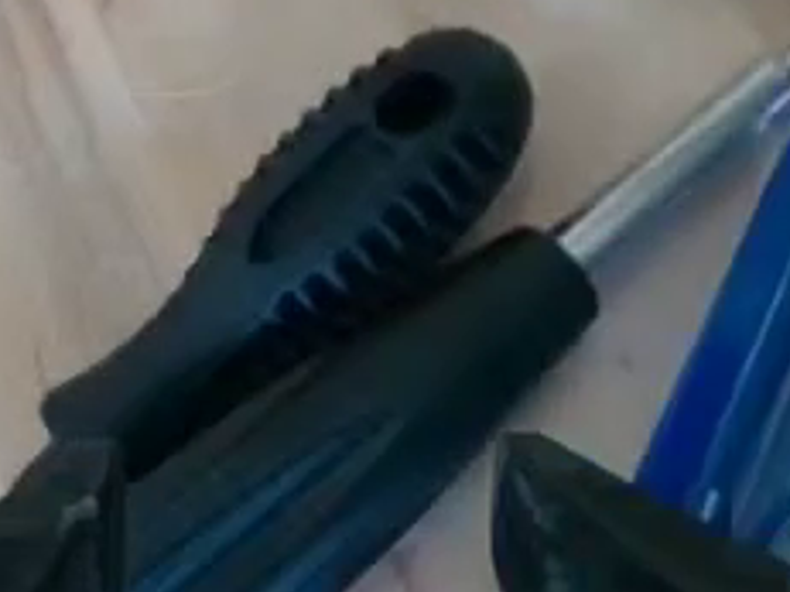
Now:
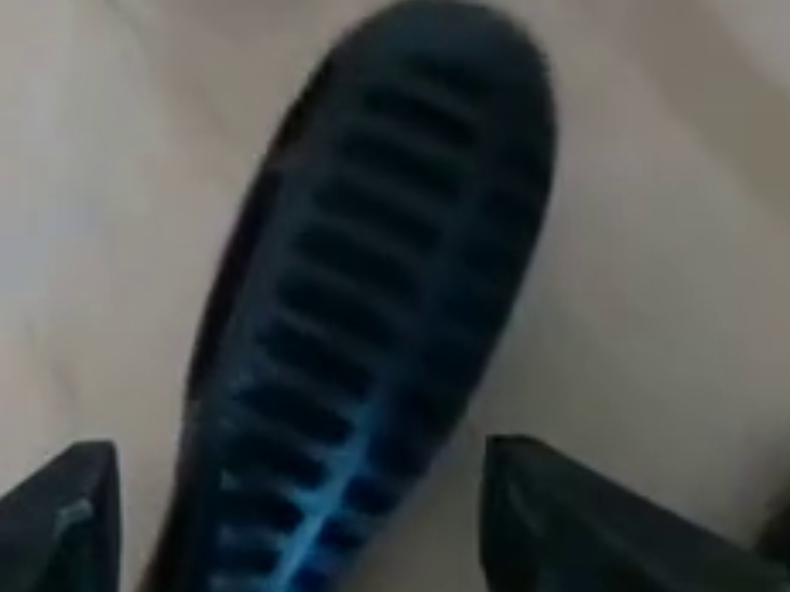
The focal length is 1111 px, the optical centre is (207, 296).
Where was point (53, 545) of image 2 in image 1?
on the gripper
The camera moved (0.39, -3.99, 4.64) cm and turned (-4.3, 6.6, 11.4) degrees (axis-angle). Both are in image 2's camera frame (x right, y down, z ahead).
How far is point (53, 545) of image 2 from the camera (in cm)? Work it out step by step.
Match in image 1: it moves with the camera, so can't triangulate
Depth: about 7.8 cm
